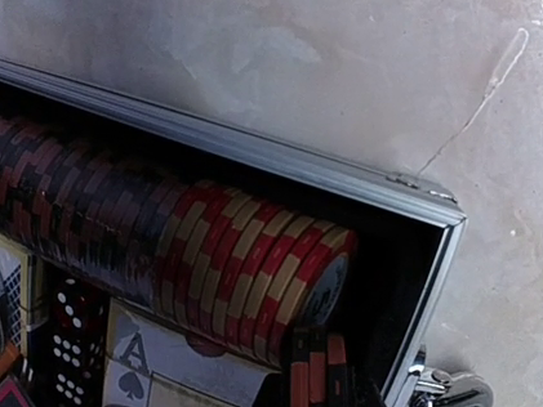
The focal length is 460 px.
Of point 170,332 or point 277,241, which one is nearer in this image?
point 277,241

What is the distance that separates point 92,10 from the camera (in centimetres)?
14.0

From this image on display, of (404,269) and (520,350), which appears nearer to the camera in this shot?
(404,269)

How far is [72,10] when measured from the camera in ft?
0.466

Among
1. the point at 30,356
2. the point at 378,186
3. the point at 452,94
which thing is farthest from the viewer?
the point at 30,356

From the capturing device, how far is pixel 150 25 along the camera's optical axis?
0.136 m

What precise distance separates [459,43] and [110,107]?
9.6 centimetres

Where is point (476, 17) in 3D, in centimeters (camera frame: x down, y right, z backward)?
(-5.2, 5.7, -11.2)

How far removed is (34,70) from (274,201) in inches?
4.10

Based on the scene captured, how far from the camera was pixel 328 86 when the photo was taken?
0.127 metres

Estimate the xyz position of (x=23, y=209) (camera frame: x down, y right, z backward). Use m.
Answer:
(0.003, -0.065, -0.108)

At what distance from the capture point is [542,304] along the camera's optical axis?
0.406 ft

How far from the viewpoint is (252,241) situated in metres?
0.100

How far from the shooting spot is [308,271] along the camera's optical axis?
9.7cm

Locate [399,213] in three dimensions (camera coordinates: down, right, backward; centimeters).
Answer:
(0.2, 2.8, -9.7)

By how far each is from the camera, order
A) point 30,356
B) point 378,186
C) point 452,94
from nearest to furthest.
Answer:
point 378,186, point 452,94, point 30,356

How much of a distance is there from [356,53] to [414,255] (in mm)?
60

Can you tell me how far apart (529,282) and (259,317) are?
85 mm

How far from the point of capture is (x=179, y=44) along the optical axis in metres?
0.135

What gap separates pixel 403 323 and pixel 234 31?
0.095 metres

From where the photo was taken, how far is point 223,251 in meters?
0.099

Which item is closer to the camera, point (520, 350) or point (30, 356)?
point (520, 350)
